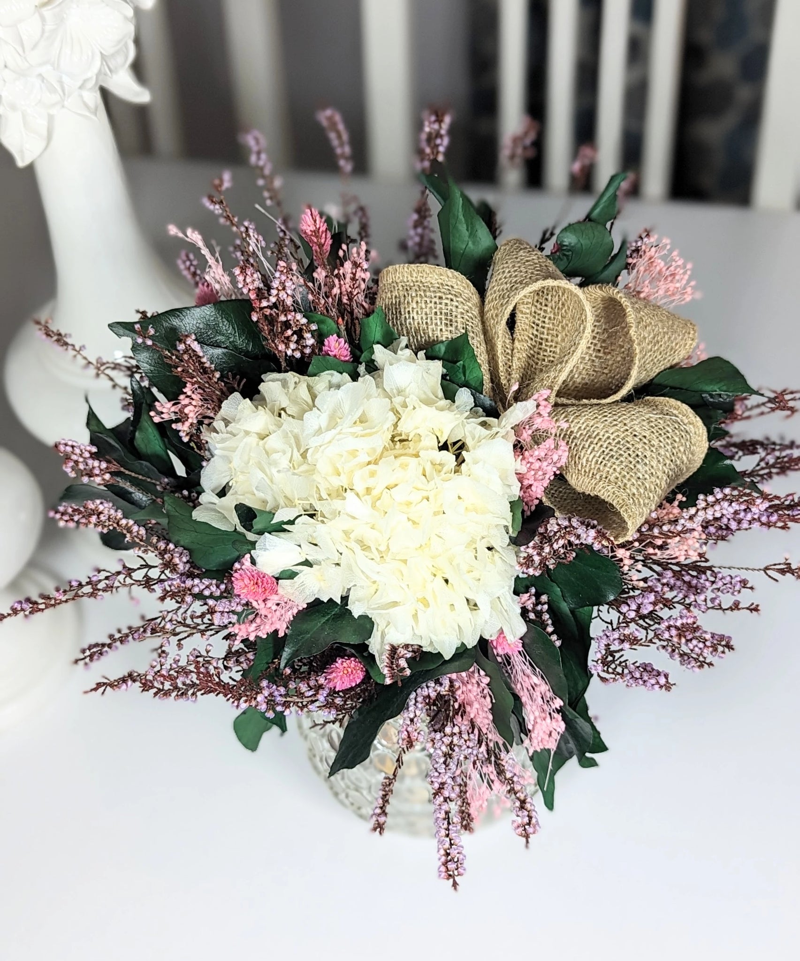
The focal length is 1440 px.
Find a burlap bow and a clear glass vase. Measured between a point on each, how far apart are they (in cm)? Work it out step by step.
Burlap bow: at (570, 369), depth ≈ 62.2 cm
Clear glass vase: at (375, 770), depth ≈ 72.9 cm
Gap across the image ≈ 21.3 cm
Depth gap = 72.9 - 62.2 = 10.7 cm
Distance = sqrt(gap across the image^2 + depth gap^2) = sqrt(21.3^2 + 10.7^2) = 23.8 cm
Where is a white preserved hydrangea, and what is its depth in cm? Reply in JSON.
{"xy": [377, 499], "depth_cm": 57.6}
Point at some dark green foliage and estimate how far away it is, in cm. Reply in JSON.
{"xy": [389, 709], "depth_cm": 61.4}
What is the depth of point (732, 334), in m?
0.97
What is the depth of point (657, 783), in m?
0.76
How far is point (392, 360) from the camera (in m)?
0.60
